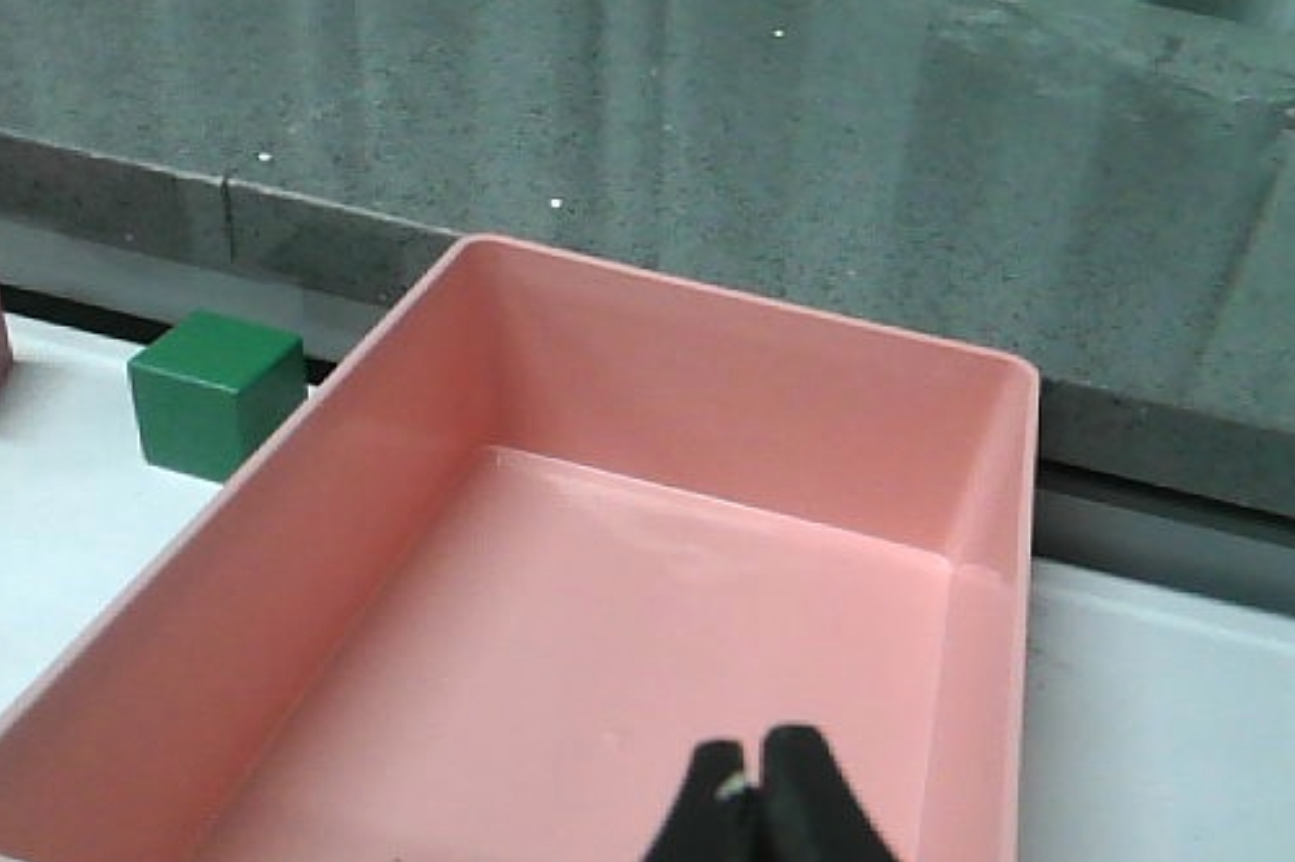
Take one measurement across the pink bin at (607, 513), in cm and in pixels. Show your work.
Real size ~ 24.8 cm
Edges: (53, 668), (1018, 713)
Apparent size = sqrt((1018 - 53)**2 + (713 - 668)**2) = 966 px
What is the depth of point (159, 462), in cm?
52.7
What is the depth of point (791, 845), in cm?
9.1
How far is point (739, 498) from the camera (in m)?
0.555
